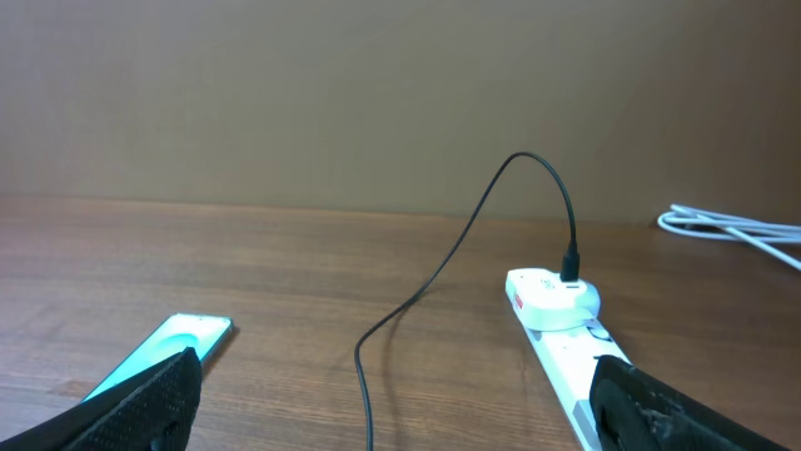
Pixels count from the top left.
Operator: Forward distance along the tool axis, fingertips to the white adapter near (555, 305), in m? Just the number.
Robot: 0.215
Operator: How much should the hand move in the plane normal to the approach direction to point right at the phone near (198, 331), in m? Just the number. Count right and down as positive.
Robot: (-0.186, 0.176)
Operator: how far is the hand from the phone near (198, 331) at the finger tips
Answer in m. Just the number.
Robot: 0.342
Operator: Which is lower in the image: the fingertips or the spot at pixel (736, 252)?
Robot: the fingertips
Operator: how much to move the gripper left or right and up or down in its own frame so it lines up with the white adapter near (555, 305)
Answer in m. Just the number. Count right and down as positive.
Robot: (0.134, 0.135)
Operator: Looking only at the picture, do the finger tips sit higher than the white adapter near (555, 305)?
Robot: no
